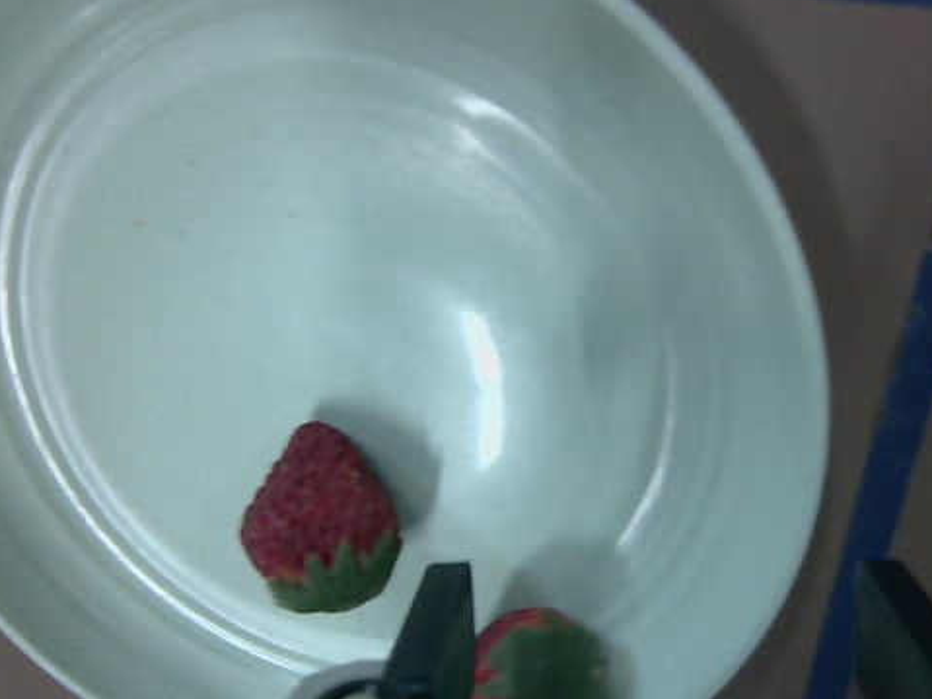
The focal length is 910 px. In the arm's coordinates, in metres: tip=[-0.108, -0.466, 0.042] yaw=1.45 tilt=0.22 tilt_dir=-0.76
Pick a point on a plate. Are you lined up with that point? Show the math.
Plate: pixel (386, 180)
Where the gripper would land: (677, 519)
Offset right in the image ≈ -0.056 m
Offset up in the image ≈ 0.068 m
Image right, in the arm's axes = (cos(yaw), sin(yaw)) = (cos(1.45), sin(1.45)) = (0.121, 0.993)
Image up, in the arm's axes = (-sin(yaw), cos(yaw)) = (-0.993, 0.121)
Move = offset right × image right + offset up × image up = -0.056 × (0.121, 0.993) + 0.068 × (-0.993, 0.121) = (-0.074, -0.047) m
New position = tip + move = (-0.108, -0.466) + (-0.074, -0.047) = (-0.182, -0.513) m
Distance to move = √((-0.074)² + (-0.047)²) = 0.088 m
Lined up (within 0.02 m)? 0.088 ≥ 0.02, so no
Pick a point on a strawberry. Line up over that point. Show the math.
Strawberry: pixel (322, 536)
Where the gripper would land: (677, 519)
Offset right in the image ≈ -0.071 m
Offset up in the image ≈ -0.001 m
Image right, in the arm's axes = (cos(yaw), sin(yaw)) = (cos(1.45), sin(1.45)) = (0.121, 0.993)
Image up, in the arm's axes = (-sin(yaw), cos(yaw)) = (-0.993, 0.121)
Move = offset right × image right + offset up × image up = -0.071 × (0.121, 0.993) + (-0.001) × (-0.993, 0.121) = (-0.008, -0.071) m
New position = tip + move = (-0.108, -0.466) + (-0.008, -0.071) = (-0.116, -0.537) m
Distance to move = √((-0.008)² + (-0.071)²) = 0.071 m
Lined up before moving (within 0.02 m)? 0.071 ≥ 0.02, so no
